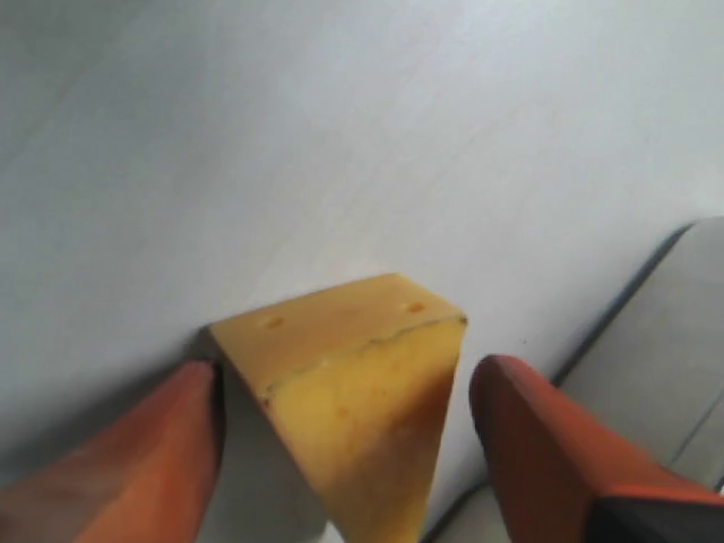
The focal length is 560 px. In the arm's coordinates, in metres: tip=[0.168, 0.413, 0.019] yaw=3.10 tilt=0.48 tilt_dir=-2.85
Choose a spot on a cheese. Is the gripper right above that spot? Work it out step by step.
Cheese: at (339, 431)
Going straight down, the gripper lands at: (358, 396)
Error right in the image ≈ -0.009 m
Error up in the image ≈ -0.001 m
Image right, in the arm's axes = (cos(yaw), sin(yaw)) = (cos(3.10), sin(3.10)) = (-0.999, 0.042)
Image up, in the arm's axes = (-sin(yaw), cos(yaw)) = (-0.042, -0.999)
Move = error right × image right + error up × image up = -0.009 × (-0.999, 0.042) + (-0.001) × (-0.042, -0.999) = (0.009, 0.001) m
New position = tip + move = (0.168, 0.413) + (0.009, 0.001) = (0.177, 0.414) m
Length of the move = √(0.009² + 0.001²) = 0.009 m
Lined up (within 0.02 m)? 0.009 < 0.02, so yes
